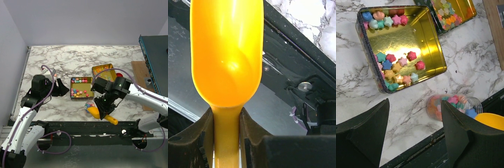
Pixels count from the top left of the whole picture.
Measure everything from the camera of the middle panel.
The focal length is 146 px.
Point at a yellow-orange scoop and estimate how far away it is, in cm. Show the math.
Location: (226, 55)
Edges: (196, 89), (257, 89)
Size in pixels = 257 − 196 = 61 px
Real size ≈ 5.1 cm
Distance from the camera = focal length × real size ÷ size in pixels = 146 × 5.1 ÷ 61 = 12.2 cm
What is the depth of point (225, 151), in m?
0.127
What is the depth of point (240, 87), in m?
0.119
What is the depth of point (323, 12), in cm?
22.6
